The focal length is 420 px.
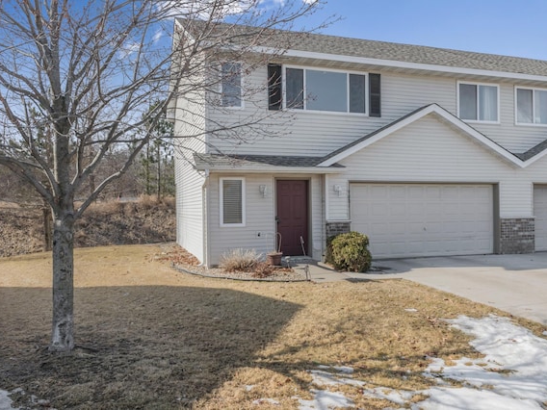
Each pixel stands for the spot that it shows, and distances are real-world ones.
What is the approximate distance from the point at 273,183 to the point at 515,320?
6.63m

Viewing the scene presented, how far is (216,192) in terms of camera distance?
10.7 meters

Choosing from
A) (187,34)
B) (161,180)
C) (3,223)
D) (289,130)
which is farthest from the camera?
(161,180)

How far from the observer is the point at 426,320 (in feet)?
19.6

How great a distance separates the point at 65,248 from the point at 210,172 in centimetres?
584

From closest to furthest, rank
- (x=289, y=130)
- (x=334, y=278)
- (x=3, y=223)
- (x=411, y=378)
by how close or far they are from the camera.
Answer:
(x=411, y=378) < (x=334, y=278) < (x=289, y=130) < (x=3, y=223)

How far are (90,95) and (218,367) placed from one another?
355 centimetres

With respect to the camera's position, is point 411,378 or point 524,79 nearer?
point 411,378

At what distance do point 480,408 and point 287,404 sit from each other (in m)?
1.58

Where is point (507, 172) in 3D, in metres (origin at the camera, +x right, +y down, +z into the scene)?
(7.27, -1.00, 13.06)

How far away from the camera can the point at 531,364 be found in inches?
173

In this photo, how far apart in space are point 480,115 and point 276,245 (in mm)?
7844

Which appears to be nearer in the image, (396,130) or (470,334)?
(470,334)

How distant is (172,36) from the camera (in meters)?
5.69

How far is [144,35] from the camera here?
498cm

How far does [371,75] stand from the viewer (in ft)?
40.2

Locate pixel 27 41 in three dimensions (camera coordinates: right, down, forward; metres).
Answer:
(-2.58, -1.71, 4.49)

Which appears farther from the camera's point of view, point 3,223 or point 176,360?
point 3,223

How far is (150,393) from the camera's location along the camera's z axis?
3.72m

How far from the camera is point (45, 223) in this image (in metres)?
18.7

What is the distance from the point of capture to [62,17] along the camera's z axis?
4.28 metres

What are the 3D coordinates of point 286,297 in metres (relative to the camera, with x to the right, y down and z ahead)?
(0.23, 1.62, 7.36)

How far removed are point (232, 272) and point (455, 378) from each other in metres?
6.21
